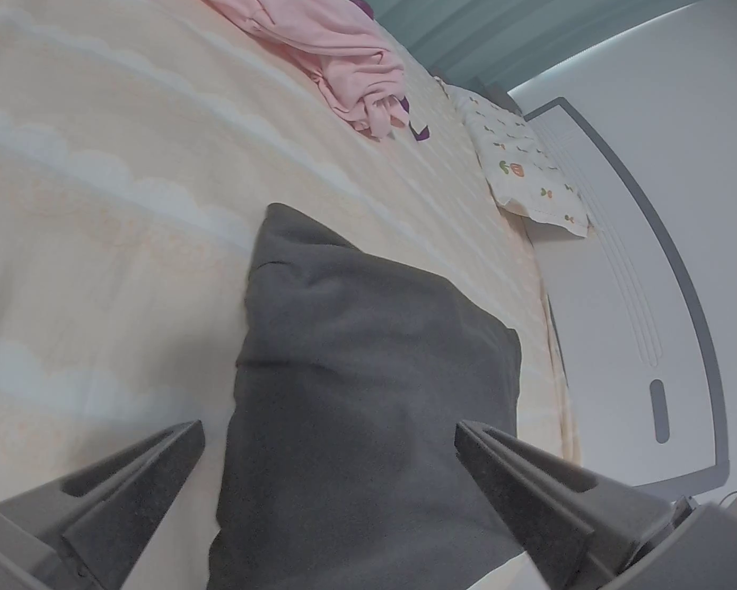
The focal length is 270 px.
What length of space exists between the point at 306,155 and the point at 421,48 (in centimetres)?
149.8

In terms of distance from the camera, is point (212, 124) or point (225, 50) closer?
point (212, 124)

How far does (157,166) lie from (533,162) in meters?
0.959

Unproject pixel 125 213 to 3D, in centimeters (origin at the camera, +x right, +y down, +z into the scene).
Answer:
(-8.9, -3.1, 7.6)

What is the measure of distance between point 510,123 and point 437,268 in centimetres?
102.5

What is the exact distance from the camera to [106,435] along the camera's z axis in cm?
5.4

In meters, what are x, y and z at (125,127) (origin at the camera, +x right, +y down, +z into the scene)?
(-0.103, -0.075, 0.079)

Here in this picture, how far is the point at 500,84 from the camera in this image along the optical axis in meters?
1.244

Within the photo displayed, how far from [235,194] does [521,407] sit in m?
0.434

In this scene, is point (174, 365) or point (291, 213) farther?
point (291, 213)

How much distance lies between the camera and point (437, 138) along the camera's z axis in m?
0.473

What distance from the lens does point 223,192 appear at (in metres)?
0.112

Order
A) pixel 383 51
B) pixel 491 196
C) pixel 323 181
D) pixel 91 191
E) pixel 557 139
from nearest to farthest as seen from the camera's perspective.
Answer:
pixel 91 191
pixel 323 181
pixel 383 51
pixel 491 196
pixel 557 139

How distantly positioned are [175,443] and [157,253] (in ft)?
0.221

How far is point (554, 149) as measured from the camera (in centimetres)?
91.7

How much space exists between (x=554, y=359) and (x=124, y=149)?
91.1 cm

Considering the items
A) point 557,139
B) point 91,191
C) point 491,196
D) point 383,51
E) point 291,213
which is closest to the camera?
point 91,191

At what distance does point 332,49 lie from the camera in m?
0.189

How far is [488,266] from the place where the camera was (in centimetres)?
41.9

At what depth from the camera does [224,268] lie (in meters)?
0.103

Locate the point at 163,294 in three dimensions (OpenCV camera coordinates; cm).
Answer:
(-7.3, 0.0, 8.2)

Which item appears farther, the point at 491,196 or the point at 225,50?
the point at 491,196

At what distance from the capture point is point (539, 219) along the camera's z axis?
0.702m
